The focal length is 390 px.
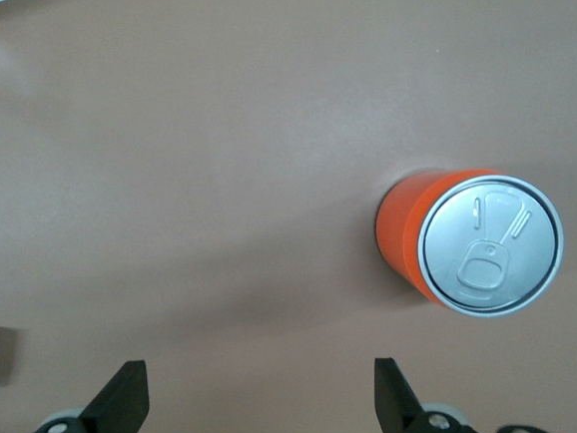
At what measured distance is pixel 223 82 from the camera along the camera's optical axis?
0.63m

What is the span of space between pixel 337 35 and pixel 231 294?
0.46m

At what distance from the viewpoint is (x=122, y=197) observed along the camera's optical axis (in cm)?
65.3

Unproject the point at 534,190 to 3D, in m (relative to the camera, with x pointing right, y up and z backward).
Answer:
(0.273, 0.029, -0.427)

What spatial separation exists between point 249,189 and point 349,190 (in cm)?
16.6

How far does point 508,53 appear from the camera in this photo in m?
0.60

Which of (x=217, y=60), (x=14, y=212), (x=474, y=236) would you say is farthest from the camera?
(x=14, y=212)

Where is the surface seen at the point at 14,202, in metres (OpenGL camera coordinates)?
(-0.475, 0.025, -0.661)

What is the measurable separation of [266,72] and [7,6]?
1.426 feet

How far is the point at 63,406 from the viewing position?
2.295ft

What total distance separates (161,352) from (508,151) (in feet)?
2.23

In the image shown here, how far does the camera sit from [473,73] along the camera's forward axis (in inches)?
24.02

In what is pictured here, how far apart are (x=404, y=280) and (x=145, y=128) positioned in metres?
0.50

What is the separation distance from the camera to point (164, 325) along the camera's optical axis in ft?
2.21

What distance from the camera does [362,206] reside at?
0.64m

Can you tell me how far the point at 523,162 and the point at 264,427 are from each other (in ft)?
2.09

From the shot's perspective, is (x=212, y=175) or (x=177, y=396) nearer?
(x=212, y=175)

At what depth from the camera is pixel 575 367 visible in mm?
653

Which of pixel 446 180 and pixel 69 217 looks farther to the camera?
pixel 69 217

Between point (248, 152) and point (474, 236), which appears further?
point (248, 152)

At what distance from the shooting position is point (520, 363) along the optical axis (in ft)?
2.15

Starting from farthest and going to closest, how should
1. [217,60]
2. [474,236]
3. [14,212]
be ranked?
1. [14,212]
2. [217,60]
3. [474,236]

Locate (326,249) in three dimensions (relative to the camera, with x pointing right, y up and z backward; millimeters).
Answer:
(64, -56, -649)
